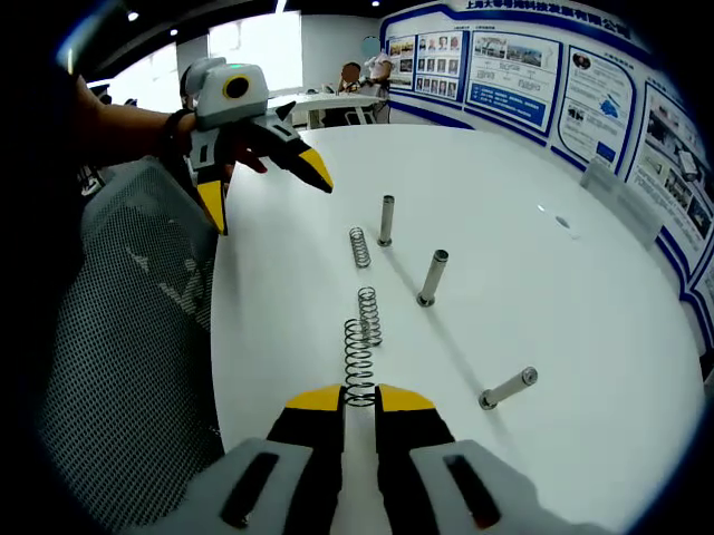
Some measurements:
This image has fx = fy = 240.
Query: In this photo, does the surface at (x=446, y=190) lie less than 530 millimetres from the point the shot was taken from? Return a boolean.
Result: true
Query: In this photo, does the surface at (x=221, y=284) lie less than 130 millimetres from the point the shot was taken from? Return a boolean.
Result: false
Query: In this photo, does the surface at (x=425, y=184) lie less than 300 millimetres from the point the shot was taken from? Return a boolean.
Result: false
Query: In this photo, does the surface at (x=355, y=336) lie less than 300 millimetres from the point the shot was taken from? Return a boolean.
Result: true
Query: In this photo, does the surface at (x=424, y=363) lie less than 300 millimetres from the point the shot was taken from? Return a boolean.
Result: true
